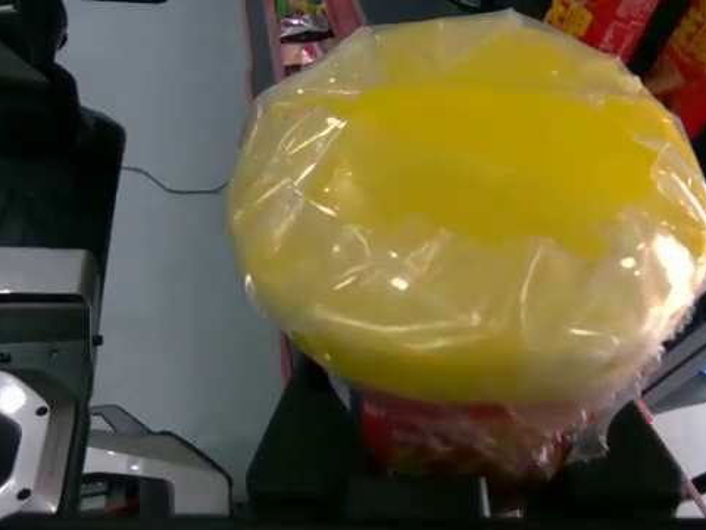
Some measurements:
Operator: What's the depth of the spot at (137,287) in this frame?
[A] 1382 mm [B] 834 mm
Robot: [A]
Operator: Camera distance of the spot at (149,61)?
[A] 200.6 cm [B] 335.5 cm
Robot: [A]
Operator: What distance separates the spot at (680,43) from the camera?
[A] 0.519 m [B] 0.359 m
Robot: [B]
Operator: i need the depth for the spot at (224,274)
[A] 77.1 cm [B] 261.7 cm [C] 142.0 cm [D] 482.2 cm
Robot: [C]
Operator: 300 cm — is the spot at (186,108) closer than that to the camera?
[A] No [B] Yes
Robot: [B]
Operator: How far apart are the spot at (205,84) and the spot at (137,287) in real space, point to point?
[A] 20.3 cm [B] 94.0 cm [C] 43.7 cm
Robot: [B]
